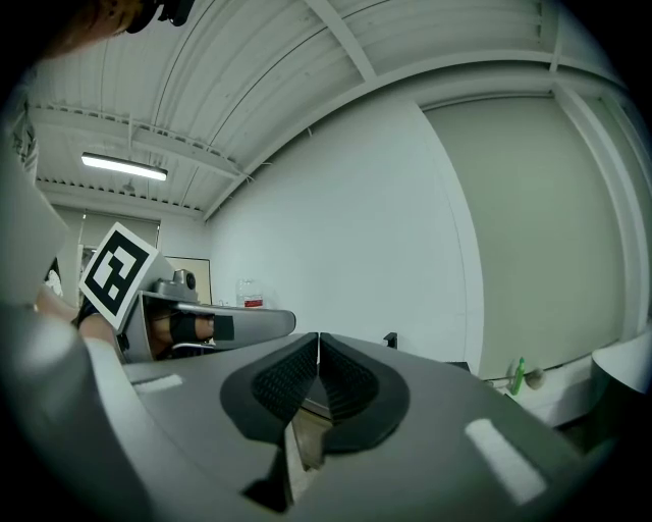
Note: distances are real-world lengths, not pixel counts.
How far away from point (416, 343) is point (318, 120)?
207.5 centimetres

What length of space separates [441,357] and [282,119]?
228.8 cm

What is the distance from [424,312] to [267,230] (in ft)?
5.043

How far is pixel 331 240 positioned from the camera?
1.088m

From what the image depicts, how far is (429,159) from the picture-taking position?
0.727m

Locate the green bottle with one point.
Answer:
(518,376)

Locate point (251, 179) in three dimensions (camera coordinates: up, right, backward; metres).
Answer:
(1.111, -1.061, -1.911)

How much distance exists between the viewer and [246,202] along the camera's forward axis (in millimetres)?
1934

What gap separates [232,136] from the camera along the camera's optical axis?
130.4 cm

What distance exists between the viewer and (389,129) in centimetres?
87.4

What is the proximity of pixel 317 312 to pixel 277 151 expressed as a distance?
1.883 meters

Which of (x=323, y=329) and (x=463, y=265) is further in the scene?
(x=323, y=329)

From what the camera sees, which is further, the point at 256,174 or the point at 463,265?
the point at 256,174

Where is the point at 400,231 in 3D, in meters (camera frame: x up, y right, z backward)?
(0.152, 0.426, -0.823)

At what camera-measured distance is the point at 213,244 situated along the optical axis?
265.2 cm

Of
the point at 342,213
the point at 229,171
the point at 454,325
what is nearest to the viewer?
the point at 454,325

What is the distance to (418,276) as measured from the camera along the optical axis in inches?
29.62

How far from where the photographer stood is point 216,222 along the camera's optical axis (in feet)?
8.727
